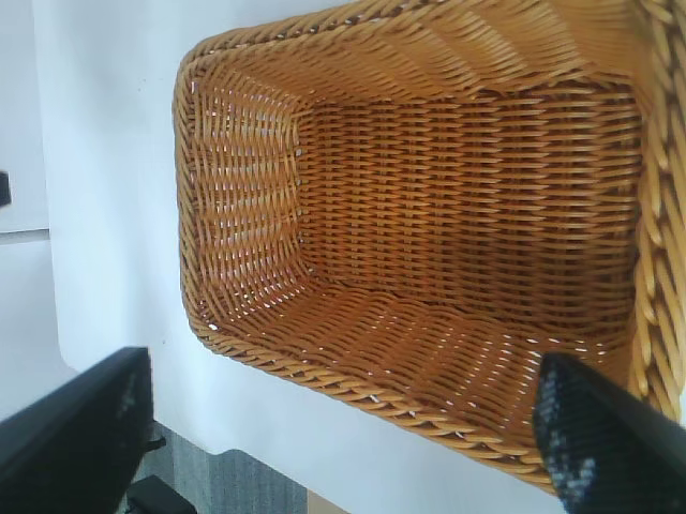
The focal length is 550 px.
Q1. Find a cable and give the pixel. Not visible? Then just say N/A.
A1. N/A

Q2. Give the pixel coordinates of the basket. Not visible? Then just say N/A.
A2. (248,193)

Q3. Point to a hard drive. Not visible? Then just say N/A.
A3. N/A

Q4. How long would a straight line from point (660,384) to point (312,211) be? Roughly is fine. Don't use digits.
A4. Twenty-four centimetres

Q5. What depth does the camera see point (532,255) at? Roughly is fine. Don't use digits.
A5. Twenty-eight centimetres

